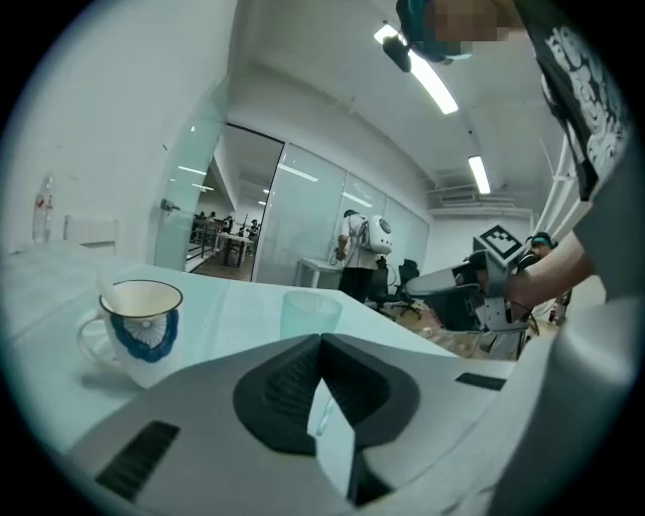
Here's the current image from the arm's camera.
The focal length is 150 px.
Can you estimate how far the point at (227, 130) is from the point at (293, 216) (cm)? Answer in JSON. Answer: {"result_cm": 160.6}
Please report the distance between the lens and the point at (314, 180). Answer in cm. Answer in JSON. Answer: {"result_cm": 206.9}
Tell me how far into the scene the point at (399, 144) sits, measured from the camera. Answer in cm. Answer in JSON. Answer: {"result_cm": 245.6}
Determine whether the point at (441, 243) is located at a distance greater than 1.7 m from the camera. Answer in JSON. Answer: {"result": true}
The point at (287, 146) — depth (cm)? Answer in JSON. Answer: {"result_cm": 180.6}
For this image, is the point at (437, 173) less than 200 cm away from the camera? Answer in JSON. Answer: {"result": false}
